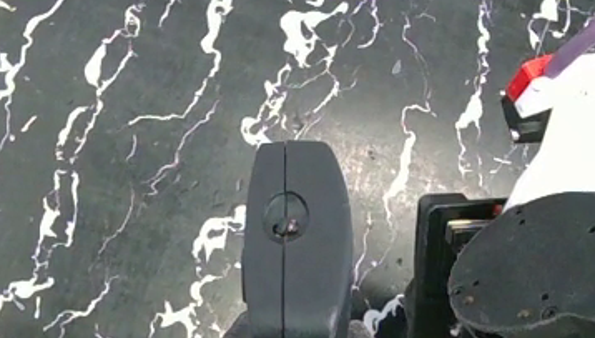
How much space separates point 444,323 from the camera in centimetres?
33.4

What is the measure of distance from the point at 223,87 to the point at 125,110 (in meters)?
0.06

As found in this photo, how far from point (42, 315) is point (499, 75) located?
331 mm

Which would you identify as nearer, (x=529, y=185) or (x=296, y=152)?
(x=296, y=152)

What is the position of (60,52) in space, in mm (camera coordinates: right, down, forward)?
(-141, -68, 442)

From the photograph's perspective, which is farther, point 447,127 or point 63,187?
point 447,127

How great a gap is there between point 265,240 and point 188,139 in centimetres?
35.2

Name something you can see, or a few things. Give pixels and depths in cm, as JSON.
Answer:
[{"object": "thin black remote control", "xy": [295, 217], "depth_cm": 9.4}]

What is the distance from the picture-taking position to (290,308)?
88mm

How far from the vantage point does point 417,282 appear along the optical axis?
33.0 centimetres

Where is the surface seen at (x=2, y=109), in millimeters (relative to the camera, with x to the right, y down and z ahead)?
(-169, -33, 423)

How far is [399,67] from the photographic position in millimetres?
485

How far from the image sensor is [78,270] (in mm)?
399

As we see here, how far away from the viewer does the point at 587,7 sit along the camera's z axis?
53.4 cm

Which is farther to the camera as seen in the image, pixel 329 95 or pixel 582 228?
pixel 329 95

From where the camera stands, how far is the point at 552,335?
191 mm

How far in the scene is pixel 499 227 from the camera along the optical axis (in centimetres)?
22.7

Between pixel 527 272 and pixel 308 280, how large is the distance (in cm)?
13.2
